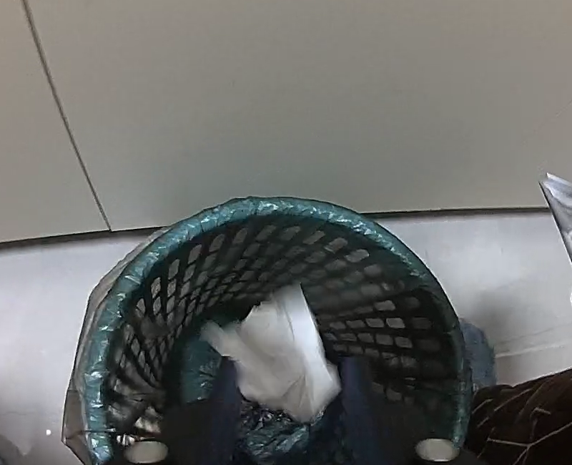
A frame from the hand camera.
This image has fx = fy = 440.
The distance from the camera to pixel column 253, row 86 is 25.3 centimetres.
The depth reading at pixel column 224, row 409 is 9.5 centimetres.
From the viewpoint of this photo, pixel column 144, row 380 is 36.0 centimetres away.
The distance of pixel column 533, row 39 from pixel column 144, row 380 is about 39.9 centimetres.
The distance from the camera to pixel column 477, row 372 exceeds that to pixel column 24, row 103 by 30.5 centimetres.
